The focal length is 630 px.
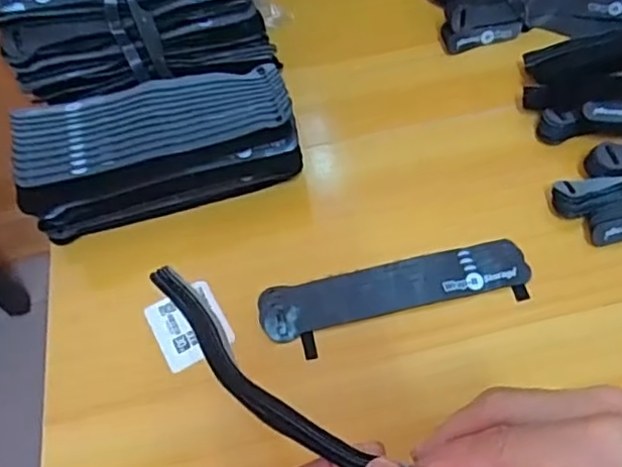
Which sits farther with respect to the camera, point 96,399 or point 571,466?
point 96,399

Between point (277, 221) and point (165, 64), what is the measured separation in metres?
0.165

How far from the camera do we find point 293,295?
47.3cm

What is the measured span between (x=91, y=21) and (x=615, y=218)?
45.0 centimetres

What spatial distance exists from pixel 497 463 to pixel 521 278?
0.839ft

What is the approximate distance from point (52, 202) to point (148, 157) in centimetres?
7.8

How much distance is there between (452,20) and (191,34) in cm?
23.7

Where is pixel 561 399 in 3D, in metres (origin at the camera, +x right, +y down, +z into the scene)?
(0.096, 0.064, 0.234)

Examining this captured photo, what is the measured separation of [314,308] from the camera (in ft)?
1.540

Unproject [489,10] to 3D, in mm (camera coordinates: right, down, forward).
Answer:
(168, -209, 579)

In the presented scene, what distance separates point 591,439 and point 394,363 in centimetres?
23.7

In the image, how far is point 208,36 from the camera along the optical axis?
0.559m

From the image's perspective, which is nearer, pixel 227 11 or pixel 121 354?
pixel 121 354

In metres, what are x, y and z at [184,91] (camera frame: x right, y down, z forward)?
(-0.098, -0.111, 0.509)

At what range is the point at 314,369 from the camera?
0.445m

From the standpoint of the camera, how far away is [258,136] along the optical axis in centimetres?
48.9

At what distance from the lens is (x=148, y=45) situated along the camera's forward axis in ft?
1.802

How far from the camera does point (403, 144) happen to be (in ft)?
1.913

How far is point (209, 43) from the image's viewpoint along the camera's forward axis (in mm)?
561

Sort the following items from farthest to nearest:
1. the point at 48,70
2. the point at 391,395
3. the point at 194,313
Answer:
the point at 48,70, the point at 391,395, the point at 194,313

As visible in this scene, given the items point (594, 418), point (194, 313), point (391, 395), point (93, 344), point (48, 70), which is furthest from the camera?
point (48, 70)

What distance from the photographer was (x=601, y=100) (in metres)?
0.506

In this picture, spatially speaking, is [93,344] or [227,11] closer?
[93,344]
